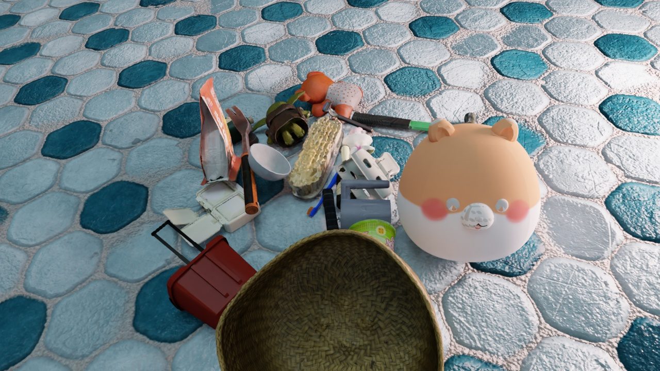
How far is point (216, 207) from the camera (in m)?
1.047
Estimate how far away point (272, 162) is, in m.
1.063
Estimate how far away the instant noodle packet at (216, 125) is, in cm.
111.2
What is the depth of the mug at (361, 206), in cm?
99.3
